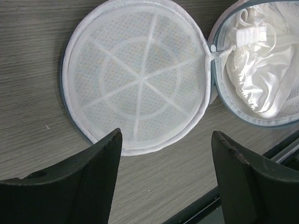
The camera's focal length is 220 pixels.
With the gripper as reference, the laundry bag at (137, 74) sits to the left.
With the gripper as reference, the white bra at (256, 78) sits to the right.
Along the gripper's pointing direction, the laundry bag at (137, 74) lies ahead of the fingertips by 0.10 m.
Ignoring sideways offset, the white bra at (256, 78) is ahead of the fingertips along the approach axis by 0.14 m.
